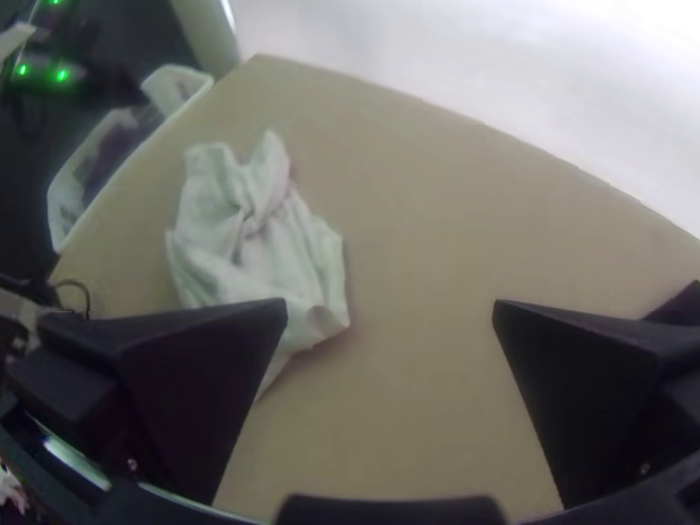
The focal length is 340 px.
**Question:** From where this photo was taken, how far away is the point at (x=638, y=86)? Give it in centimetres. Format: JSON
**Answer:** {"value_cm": 29.3}

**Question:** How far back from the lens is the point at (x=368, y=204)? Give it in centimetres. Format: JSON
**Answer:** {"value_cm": 42.9}

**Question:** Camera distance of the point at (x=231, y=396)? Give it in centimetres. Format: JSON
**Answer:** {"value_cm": 7.6}

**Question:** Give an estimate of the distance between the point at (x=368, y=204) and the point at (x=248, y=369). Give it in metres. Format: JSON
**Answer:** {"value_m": 0.363}

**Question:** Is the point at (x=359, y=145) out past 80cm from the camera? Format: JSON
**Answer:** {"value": false}

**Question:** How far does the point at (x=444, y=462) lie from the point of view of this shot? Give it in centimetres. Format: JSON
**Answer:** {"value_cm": 28.6}

